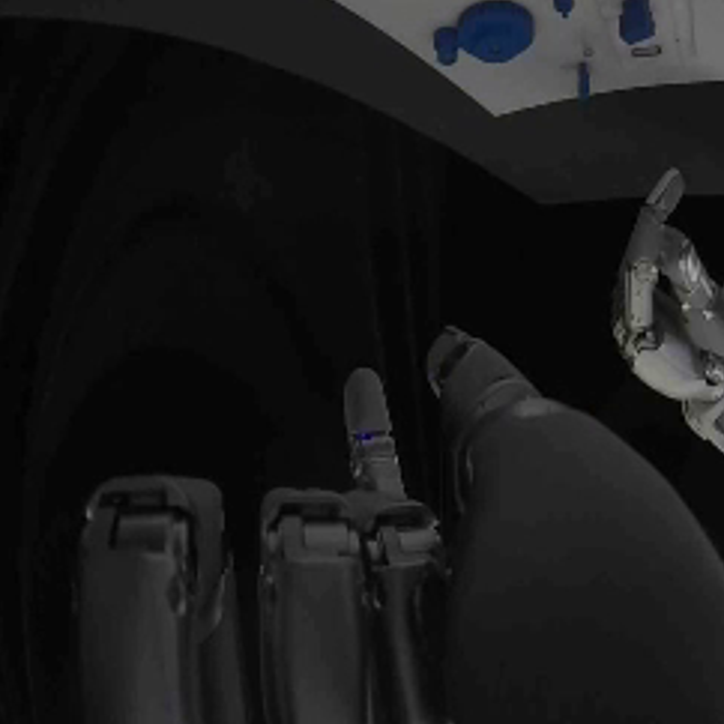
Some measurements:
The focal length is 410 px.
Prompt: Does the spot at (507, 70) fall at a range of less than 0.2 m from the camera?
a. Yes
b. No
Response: b.

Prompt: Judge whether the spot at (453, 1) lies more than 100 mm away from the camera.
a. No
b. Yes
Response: b.

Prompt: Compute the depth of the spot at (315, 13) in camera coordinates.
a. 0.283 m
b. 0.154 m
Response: a.

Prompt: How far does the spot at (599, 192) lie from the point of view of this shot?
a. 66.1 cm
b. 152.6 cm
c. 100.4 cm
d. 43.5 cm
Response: a.

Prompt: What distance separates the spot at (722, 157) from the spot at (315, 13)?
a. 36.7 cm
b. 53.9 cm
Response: b.

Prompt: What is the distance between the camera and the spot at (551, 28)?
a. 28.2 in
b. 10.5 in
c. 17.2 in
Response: b.

